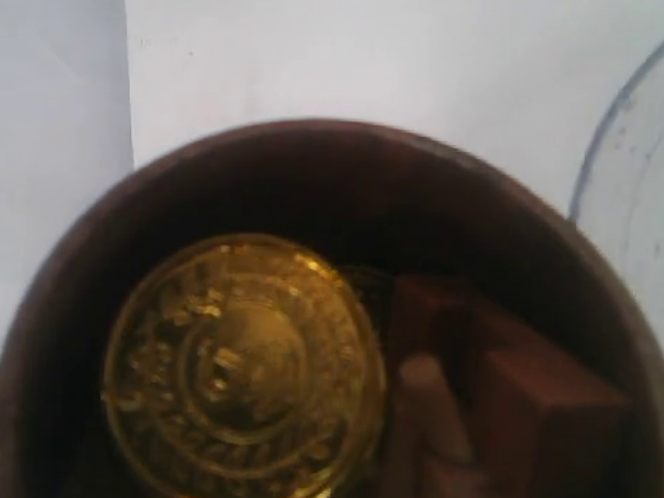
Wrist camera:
Depth estimate for point (452, 112), please.
[A] 15.7 cm
[B] 7.4 cm
[C] 33.5 cm
[C] 33.5 cm
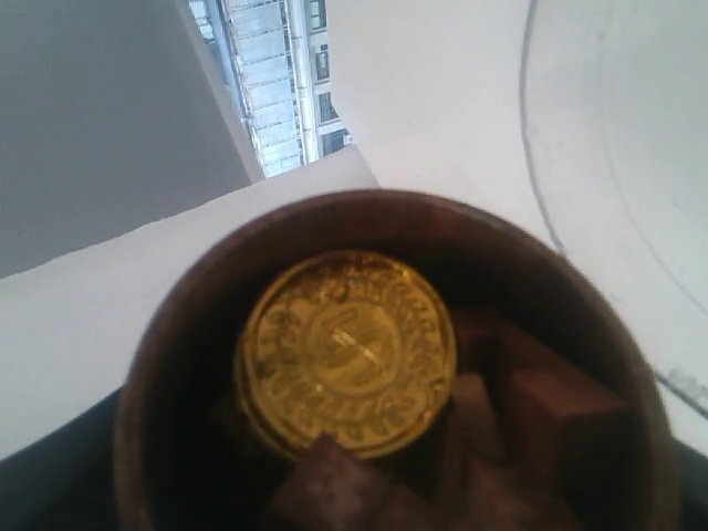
Depth estimate for point (378, 95), please.
[A] 60.3 cm
[B] 114.3 cm
[C] 31.8 cm
[A] 60.3 cm
